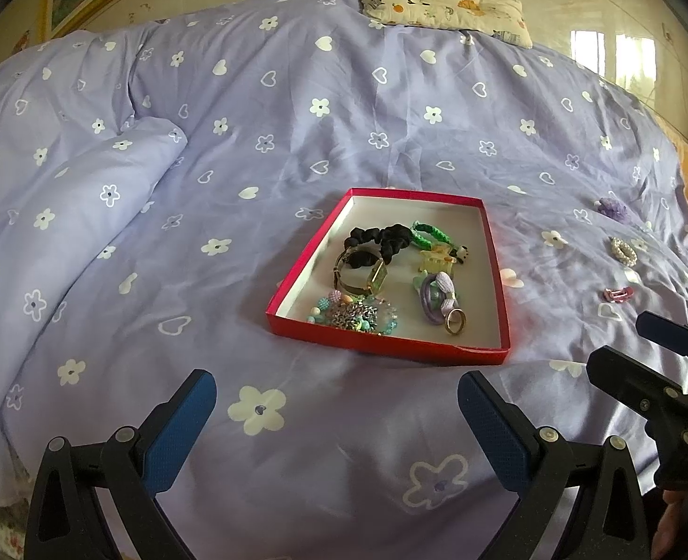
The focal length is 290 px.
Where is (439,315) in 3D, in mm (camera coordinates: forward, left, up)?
(255, -87, -32)

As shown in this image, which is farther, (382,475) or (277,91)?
(277,91)

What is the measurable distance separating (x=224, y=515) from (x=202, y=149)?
689mm

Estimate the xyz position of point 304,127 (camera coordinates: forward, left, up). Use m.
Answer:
(0.539, 0.080, 0.316)

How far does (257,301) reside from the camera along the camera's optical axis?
295 mm

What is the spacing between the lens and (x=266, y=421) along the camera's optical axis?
183 mm

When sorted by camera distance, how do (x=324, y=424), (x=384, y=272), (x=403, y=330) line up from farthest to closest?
(x=384, y=272), (x=403, y=330), (x=324, y=424)

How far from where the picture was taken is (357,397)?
0.202 metres

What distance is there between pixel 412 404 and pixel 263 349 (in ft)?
0.443

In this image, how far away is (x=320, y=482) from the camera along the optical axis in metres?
0.144

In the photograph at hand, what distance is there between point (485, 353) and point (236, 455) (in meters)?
0.195

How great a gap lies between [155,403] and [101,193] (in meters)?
0.419

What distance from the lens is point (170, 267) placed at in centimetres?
34.2

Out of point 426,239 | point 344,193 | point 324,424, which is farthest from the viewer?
point 344,193

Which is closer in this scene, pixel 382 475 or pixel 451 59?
pixel 382 475

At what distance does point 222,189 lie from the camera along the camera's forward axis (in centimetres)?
50.1

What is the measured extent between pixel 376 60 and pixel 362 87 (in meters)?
0.072

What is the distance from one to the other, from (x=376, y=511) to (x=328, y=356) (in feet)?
0.438

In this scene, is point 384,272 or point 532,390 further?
point 384,272

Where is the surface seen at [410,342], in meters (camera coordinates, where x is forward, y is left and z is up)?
(0.215, -0.051, -0.047)

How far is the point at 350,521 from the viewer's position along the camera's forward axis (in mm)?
125

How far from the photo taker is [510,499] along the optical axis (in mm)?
119

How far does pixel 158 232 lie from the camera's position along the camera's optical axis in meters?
0.416
